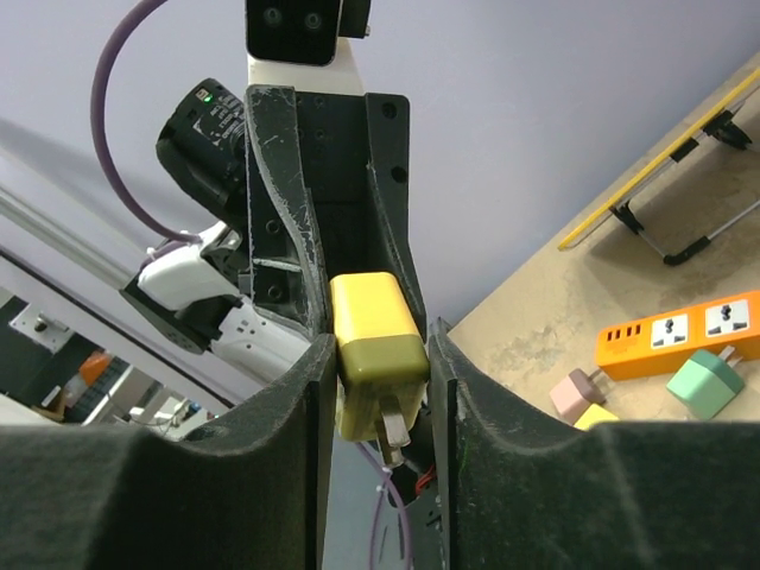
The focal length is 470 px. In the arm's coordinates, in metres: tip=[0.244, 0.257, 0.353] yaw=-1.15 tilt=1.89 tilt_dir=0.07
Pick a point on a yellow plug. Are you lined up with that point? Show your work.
Yellow plug: pixel (378, 369)
Going straight down, the gripper lands at: (384, 340)
Error right in the image ~ 0.000 m
Error up in the image ~ -0.019 m
Image right, in the arm's axes = (cos(yaw), sin(yaw)) = (cos(-1.15), sin(-1.15)) = (0.408, -0.913)
Image up, in the arm's axes = (-sin(yaw), cos(yaw)) = (0.913, 0.408)
Move = error right * image right + error up * image up = 0.000 * (0.408, -0.913) + (-0.019) * (0.913, 0.408) = (-0.017, -0.008) m
Target = tip + move = (0.244, 0.257) + (-0.017, -0.008) = (0.227, 0.249) m
Length of the move = sqrt((-0.017)**2 + (-0.008)**2) = 0.019 m
Lined up (within 0.02 m)? 0.019 < 0.02, so yes
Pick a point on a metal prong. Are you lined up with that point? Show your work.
Metal prong: pixel (392, 434)
Going straight down, the gripper lands at: (384, 340)
Error right in the image ~ -0.012 m
Error up in the image ~ -0.021 m
Image right, in the arm's axes = (cos(yaw), sin(yaw)) = (cos(-1.15), sin(-1.15)) = (0.408, -0.913)
Image up, in the arm's axes = (-sin(yaw), cos(yaw)) = (0.913, 0.408)
Move = error right * image right + error up * image up = -0.012 * (0.408, -0.913) + (-0.021) * (0.913, 0.408) = (-0.024, 0.002) m
Target = tip + move = (0.244, 0.257) + (-0.024, 0.002) = (0.220, 0.259) m
Length of the move = sqrt((-0.024)**2 + 0.002**2) = 0.024 m
Lined up (within 0.02 m)? 0.024 >= 0.02, so no
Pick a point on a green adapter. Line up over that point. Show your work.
Green adapter: pixel (707, 385)
Going straight down, the gripper lands at: (384, 340)
Error right in the image ~ 0.072 m
Error up in the image ~ 0.183 m (measured parallel to the ground, though from here the point appears below the landing spot)
Image right, in the arm's axes = (cos(yaw), sin(yaw)) = (cos(-1.15), sin(-1.15)) = (0.408, -0.913)
Image up, in the arm's axes = (-sin(yaw), cos(yaw)) = (0.913, 0.408)
Move = error right * image right + error up * image up = 0.072 * (0.408, -0.913) + 0.183 * (0.913, 0.408) = (0.196, 0.009) m
Target = tip + move = (0.244, 0.257) + (0.196, 0.009) = (0.440, 0.266) m
Length of the move = sqrt(0.196**2 + 0.009**2) = 0.196 m
Already lined up (within 0.02 m)? 0.196 >= 0.02, so no
